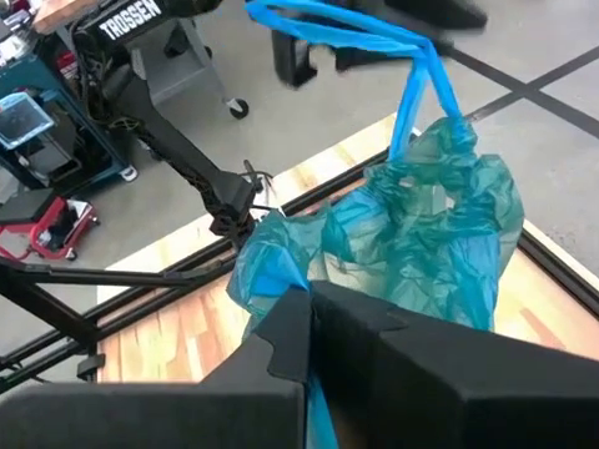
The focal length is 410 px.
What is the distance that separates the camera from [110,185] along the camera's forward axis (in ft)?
8.485

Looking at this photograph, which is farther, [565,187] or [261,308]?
[565,187]

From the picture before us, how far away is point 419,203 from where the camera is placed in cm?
14.4

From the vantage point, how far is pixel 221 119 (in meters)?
2.688

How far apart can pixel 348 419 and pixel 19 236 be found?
9.222 feet

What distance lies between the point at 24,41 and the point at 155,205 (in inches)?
42.83

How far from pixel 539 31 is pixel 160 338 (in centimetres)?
246.2

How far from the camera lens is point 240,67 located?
310.4cm

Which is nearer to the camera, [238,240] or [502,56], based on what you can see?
[238,240]

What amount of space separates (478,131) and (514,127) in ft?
0.464

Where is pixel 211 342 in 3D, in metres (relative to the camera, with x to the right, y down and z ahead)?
(-0.152, 0.203, 0.681)

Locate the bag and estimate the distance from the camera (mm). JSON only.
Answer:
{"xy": [417, 237], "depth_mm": 139}

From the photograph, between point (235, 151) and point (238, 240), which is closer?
point (238, 240)

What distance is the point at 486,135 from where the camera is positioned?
185.7 centimetres

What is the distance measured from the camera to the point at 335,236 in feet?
0.452

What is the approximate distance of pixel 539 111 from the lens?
72.84 inches

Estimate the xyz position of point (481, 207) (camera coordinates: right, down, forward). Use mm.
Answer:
(60, -6, 139)

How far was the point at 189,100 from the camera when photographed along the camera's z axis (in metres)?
3.016
